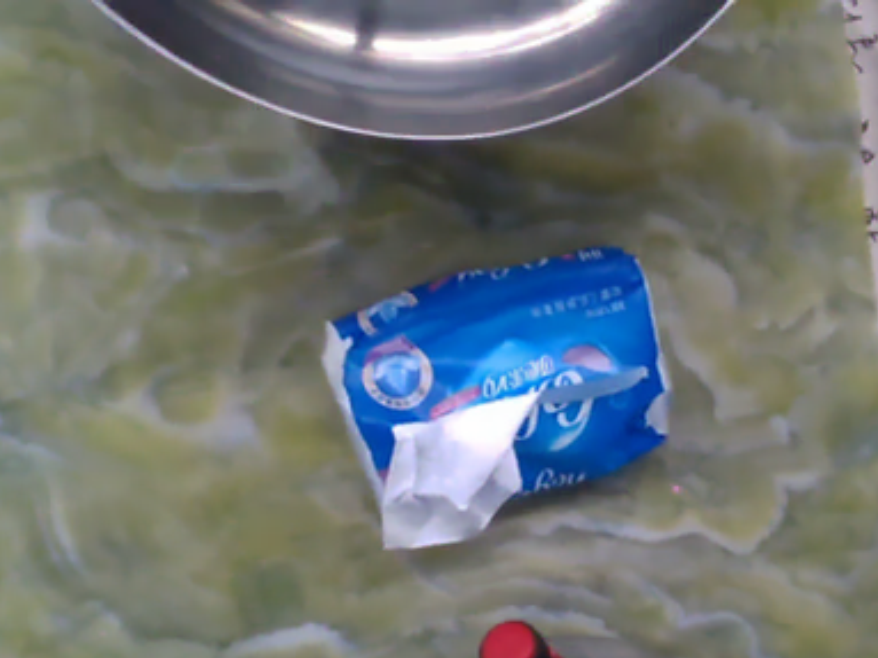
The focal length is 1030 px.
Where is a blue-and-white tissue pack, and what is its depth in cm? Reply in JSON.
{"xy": [498, 377], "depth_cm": 45.6}
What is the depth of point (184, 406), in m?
0.471
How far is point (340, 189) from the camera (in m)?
0.459
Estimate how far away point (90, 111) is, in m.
0.430
